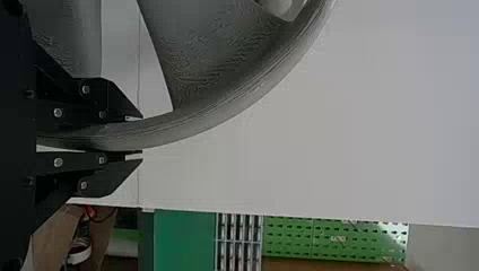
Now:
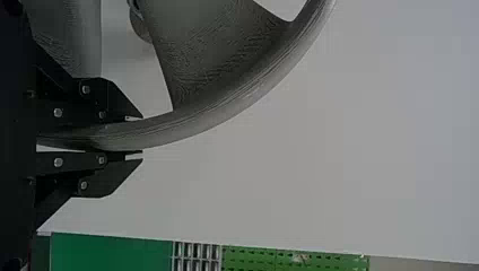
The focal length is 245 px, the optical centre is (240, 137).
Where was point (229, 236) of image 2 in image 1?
[322, 209]
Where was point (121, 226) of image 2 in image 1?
[220, 202]
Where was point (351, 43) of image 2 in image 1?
[442, 21]
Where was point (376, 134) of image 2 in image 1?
[465, 110]
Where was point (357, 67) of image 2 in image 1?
[447, 44]
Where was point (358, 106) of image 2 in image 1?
[447, 83]
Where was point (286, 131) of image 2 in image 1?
[376, 110]
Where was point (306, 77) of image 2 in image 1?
[396, 57]
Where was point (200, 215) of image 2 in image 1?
[294, 190]
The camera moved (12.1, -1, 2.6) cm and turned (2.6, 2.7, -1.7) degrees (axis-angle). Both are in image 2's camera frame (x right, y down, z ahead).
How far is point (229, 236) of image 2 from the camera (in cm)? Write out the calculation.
Same point in image 1: (322, 209)
Lens distortion: small
Corrected for the turn = (322, 209) rotated by (-2.6, -2.7, 1.7) degrees = (308, 222)
Shift in x = 308 - 229 = 79 px
Pixels from centre = 308 - 240 = 68 px
Depth = (focal length * move right - pixels from centre * move ahead) / shift = (245 * 12.1 - 68 * 2.6) / 79 = (2964.5 - 176.8) / 79 = 2787.7 / 79 = 35.3 cm
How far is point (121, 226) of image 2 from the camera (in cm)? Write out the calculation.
Same point in image 1: (220, 202)
Lens distortion: small
Corrected for the turn = (220, 202) rotated by (-2.6, -2.7, 1.7) degrees = (206, 214)
Shift in x = 206 - 121 = 85 px
Pixels from centre = 206 - 240 = -34 px
Depth = (focal length * move right - pixels from centre * move ahead) / shift = (245 * 12.1 - (-34) * 2.6) / 85 = (2964.5 - (-88.4)) / 85 = 3052.9 / 85 = 35.9 cm
